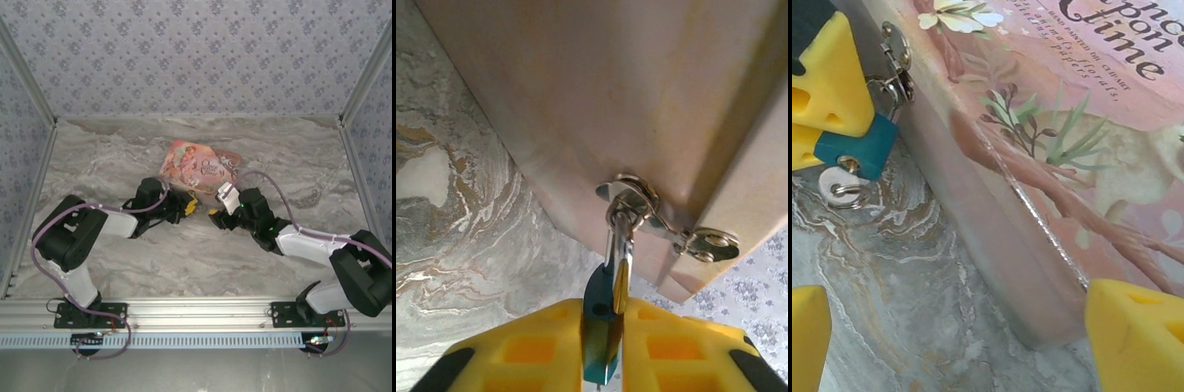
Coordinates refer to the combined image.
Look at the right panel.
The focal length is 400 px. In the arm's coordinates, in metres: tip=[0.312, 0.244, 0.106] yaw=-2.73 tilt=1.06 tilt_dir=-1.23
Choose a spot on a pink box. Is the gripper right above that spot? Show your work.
Pink box: pixel (1085, 88)
Where the gripper would land: (931, 353)
Gap right in the picture ≈ 0.046 m
Gap up in the picture ≈ 0.073 m
Picture right, in the arm's axes = (cos(yaw), sin(yaw)) = (cos(-2.73), sin(-2.73)) = (-0.916, -0.400)
Picture up, in the arm's axes = (-sin(yaw), cos(yaw)) = (0.400, -0.916)
Move = gap right · picture right + gap up · picture up = 0.046 · (-0.916, -0.400) + 0.073 · (0.400, -0.916) = (-0.013, -0.085) m
Goal = tip + move = (0.312, 0.244) + (-0.013, -0.085) = (0.299, 0.159) m
Length of the move = √((-0.013)² + (-0.085)²) = 0.086 m
Lined up (within 0.02 m)? 0.086 ≥ 0.02, so no
